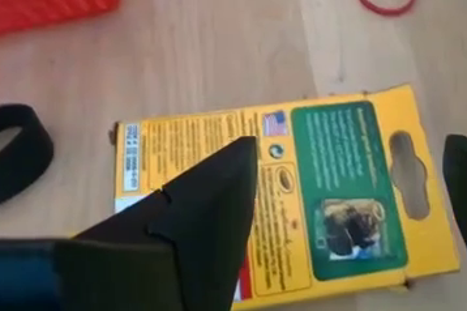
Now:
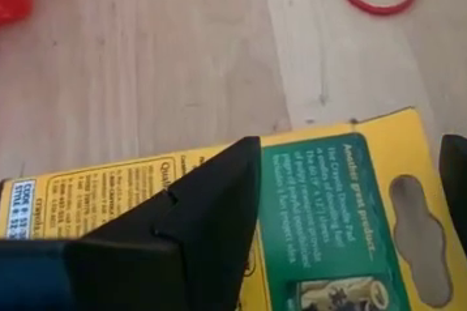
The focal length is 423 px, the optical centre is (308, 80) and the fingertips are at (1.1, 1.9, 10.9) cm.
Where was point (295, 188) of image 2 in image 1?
[322, 137]
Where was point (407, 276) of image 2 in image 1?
[399, 198]
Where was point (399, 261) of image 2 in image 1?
[393, 189]
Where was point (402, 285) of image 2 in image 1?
[395, 205]
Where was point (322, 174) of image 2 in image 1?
[341, 128]
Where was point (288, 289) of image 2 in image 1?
[316, 204]
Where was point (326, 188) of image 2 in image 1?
[344, 138]
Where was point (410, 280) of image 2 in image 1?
[400, 201]
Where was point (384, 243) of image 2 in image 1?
[383, 177]
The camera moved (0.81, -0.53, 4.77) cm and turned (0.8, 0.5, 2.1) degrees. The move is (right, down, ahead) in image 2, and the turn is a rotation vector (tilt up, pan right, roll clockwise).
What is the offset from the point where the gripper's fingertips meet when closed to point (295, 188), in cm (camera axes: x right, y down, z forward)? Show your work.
Match in image 1: (322, 137)
Lens distortion: small
With the camera's turn undone = (322, 137) rotated by (-0.8, -0.5, -2.1) degrees = (321, 143)
Parallax in y = 143 - 188 = -45 px
Pixels from centre = 143 - 80 = 63 px
Depth = (focal length × move down - pixels from centre × move ahead) / parallax = (423 × (-0.53) - 63 × 4.77) / (-45) = (-224.19 - 300.51) / (-45) = -524.7 / (-45) = 11.7 cm
Right of the camera = (x - centre x) × depth / focal length = (295 - 308) × 11.7 / 423 = -0.4 cm
Down from the camera = (y - centre y) × depth / focal length = (188 - 80) × 11.7 / 423 = 3.0 cm
Offset = (right, down, depth) - fingertips = (-0.4, 3.0, 11.7) - (1.1, 1.9, 10.9) = (-1.5, 1.1, 0.8) cm
Between the fingers? maybe
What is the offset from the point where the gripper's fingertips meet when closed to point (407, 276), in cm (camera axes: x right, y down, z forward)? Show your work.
Match in image 1: (399, 198)
Lens distortion: small
With the camera's turn undone = (399, 198) rotated by (-0.8, -0.5, -2.1) degrees = (400, 201)
Parallax in y = 201 - 276 = -75 px
Pixels from centre = 201 - 80 = 121 px
Depth = (focal length × move down - pixels from centre × move ahead) / parallax = (423 × (-0.53) - 121 × 4.77) / (-75) = (-224.19 - 577.17) / (-75) = -801.36 / (-75) = 10.7 cm
Right of the camera = (x - centre x) × depth / focal length = (407 - 308) × 10.7 / 423 = 2.5 cm
Down from the camera = (y - centre y) × depth / focal length = (276 - 80) × 10.7 / 423 = 5.0 cm
Offset = (right, down, depth) - fingertips = (2.5, 5.0, 10.7) - (1.1, 1.9, 10.9) = (1.4, 3.1, -0.2) cm
Between the fingers? no
